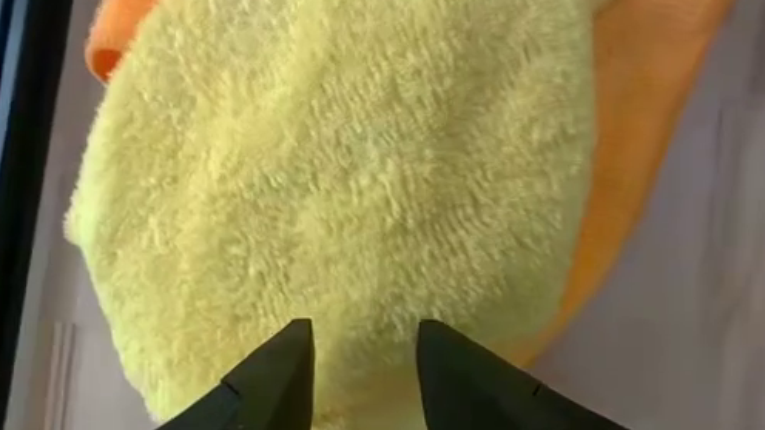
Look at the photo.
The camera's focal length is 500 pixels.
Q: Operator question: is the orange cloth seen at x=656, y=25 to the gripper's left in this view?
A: no
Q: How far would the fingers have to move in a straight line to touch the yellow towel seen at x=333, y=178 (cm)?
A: 3.9
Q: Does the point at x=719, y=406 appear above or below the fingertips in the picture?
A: below
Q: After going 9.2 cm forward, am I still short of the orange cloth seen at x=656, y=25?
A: no
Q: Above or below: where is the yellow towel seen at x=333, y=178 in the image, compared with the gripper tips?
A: above
